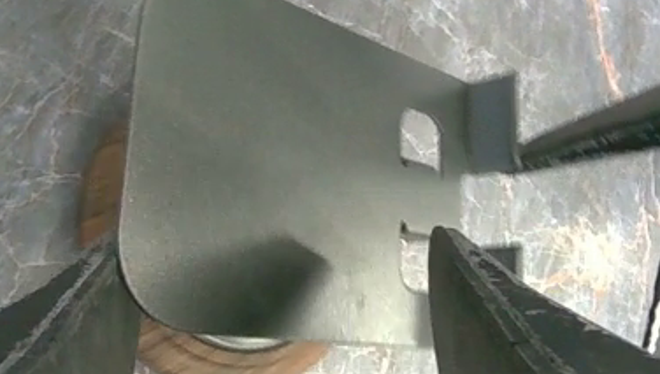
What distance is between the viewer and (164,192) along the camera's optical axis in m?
0.13

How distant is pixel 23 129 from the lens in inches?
7.79

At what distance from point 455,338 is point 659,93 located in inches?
3.42

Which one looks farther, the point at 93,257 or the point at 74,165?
the point at 74,165

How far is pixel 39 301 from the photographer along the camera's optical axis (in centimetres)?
10.4

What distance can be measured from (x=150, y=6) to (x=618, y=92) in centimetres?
32.2

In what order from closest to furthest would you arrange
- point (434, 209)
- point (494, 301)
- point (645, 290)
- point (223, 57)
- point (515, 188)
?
point (494, 301), point (223, 57), point (434, 209), point (515, 188), point (645, 290)

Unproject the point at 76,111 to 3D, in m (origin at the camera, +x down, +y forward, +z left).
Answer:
(-0.021, 0.208, 0.071)

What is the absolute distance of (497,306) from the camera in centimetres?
10.3

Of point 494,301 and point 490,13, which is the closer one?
point 494,301

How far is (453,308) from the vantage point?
124mm

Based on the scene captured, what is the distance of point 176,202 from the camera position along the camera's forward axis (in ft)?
0.43

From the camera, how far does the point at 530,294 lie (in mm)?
110

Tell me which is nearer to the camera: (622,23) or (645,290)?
(645,290)

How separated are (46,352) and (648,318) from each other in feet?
1.16

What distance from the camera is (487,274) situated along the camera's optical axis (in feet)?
0.38

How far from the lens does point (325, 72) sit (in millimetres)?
158

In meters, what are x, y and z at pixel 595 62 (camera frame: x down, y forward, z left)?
(-0.064, 0.387, -0.134)

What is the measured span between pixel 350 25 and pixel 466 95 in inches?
3.83

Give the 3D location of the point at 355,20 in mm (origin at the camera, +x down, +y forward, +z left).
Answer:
(-63, 283, -9)

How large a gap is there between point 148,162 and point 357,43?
0.06m

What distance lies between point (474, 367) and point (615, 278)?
28.2 cm

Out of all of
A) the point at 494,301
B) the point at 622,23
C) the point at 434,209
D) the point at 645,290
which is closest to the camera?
the point at 494,301
